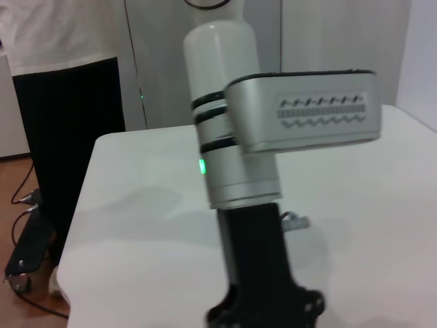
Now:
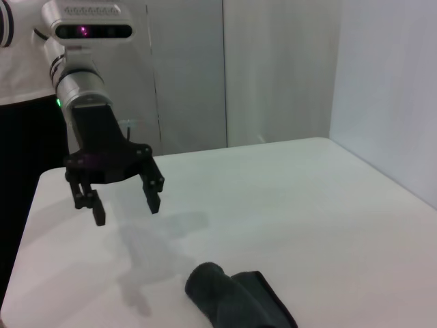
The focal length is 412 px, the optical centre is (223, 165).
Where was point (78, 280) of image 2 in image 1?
[131, 247]
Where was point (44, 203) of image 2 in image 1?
[99, 168]
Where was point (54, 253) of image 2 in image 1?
[108, 219]
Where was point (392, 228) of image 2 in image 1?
out of view
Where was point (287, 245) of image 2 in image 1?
[346, 222]
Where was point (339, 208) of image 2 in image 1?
[405, 184]
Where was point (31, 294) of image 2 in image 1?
[86, 259]
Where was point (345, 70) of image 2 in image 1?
[418, 30]
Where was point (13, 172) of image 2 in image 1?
[72, 135]
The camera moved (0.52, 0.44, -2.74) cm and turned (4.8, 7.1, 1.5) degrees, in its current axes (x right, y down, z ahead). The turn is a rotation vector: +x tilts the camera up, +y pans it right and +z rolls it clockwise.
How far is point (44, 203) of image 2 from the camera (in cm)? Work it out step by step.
Match in image 1: (99, 168)
Lens distortion: small
Without the rotation = (99, 168) rotated by (-4.8, -7.1, -1.5) degrees = (41, 208)
Parallax in y = 208 − 203 = 5 px, too small to triangulate
Depth ≈ 65.7 cm
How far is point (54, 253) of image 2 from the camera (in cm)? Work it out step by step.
Match in image 1: (108, 219)
Lens distortion: small
Without the rotation = (108, 219) rotated by (-4.8, -7.1, -1.5) degrees = (50, 262)
Parallax in y = 262 − 253 = 9 px, too small to triangulate
Depth ≈ 53.9 cm
